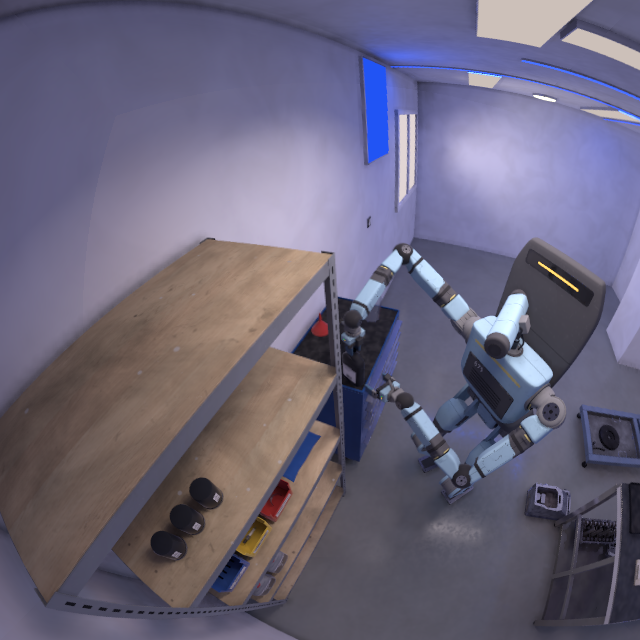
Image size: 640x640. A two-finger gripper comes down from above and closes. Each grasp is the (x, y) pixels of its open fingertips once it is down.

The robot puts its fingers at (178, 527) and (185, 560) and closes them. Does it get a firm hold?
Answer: No

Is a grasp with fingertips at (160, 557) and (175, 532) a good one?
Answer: Yes

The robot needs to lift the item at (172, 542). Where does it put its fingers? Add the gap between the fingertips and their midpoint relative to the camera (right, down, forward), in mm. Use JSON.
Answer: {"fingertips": [[163, 560], [172, 530]], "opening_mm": 86, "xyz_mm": [-368, 547, 523]}

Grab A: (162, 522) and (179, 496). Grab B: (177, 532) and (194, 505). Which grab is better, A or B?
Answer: B

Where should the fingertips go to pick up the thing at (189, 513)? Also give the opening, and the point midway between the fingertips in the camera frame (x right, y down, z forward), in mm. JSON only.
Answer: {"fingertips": [[179, 533], [194, 505]], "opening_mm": 88, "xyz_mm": [-329, 493, 583]}

